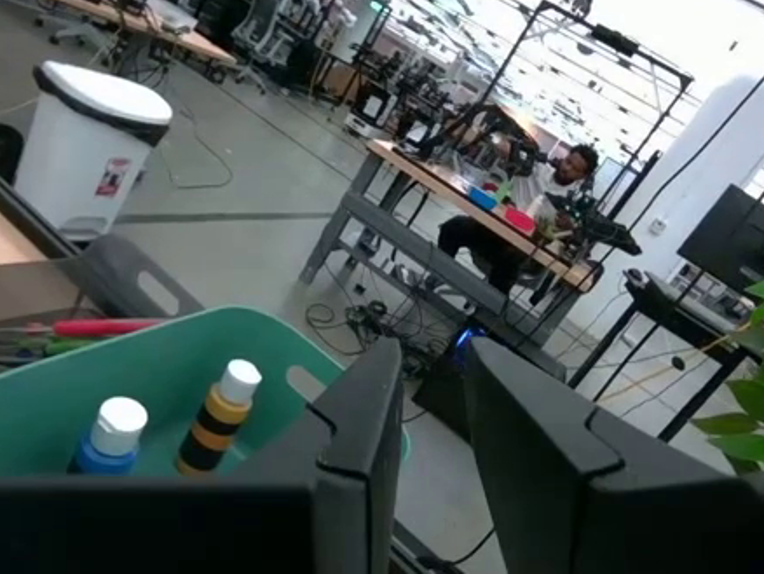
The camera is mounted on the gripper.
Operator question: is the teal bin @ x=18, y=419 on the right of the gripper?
No.
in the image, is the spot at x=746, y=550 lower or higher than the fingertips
Lower.
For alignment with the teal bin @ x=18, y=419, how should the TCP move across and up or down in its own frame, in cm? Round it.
Left 20cm, then down 13cm.
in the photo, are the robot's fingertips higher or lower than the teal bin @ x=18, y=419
Higher.
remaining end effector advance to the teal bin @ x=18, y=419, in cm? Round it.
15cm.
